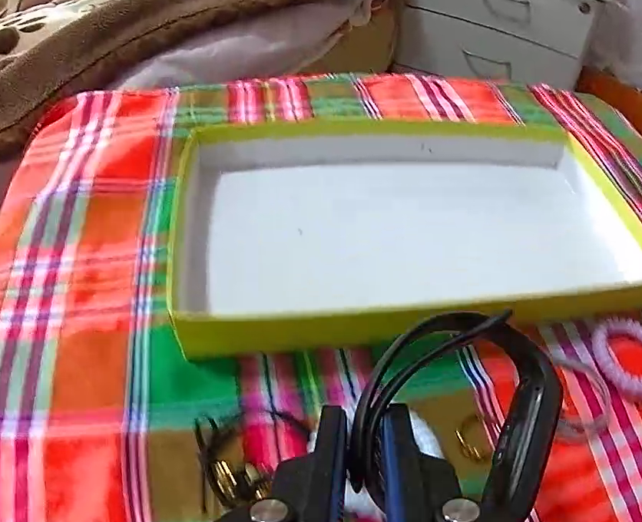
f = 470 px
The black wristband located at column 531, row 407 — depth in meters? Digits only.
0.113
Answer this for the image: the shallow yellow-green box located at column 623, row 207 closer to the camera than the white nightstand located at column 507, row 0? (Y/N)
Y
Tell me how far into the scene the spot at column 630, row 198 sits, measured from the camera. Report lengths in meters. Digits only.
0.325
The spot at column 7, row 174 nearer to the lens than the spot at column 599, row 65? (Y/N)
Y
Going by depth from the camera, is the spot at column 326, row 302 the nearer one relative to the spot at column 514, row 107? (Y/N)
Y
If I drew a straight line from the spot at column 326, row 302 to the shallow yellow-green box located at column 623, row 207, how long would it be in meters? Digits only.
0.208
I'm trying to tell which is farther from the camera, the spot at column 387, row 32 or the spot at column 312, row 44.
spot at column 387, row 32
